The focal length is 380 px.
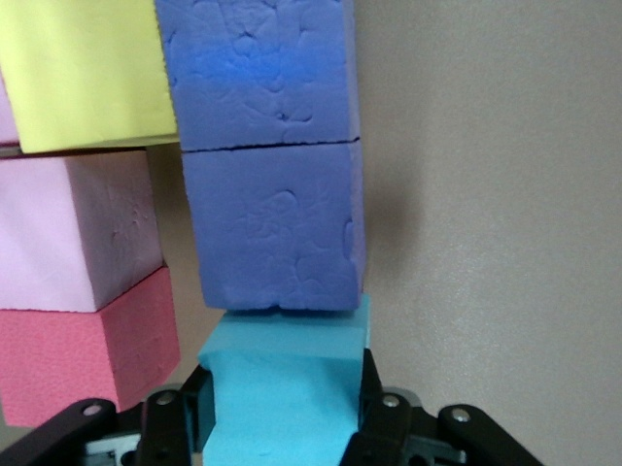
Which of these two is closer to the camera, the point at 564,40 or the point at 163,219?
the point at 564,40

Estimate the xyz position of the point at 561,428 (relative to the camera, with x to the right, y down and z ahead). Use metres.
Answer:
(0.125, 0.097, 0.189)

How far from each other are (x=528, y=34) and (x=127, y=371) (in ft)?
0.727

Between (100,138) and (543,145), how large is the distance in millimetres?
175

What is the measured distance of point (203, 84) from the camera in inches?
4.75

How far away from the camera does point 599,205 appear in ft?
0.528

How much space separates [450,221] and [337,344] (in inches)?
3.26

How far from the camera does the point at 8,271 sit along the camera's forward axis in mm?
150

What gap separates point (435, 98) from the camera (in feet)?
0.532

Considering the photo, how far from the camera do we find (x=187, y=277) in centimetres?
20.5

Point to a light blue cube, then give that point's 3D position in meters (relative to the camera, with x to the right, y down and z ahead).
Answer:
(288, 389), at (-0.009, 0.053, 0.130)

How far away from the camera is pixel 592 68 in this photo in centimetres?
14.9

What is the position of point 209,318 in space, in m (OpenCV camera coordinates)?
(-0.058, 0.046, 0.210)

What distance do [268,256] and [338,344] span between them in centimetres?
3.9

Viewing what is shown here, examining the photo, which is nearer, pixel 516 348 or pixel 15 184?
pixel 15 184

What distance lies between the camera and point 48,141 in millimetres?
133

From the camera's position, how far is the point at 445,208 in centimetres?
17.3
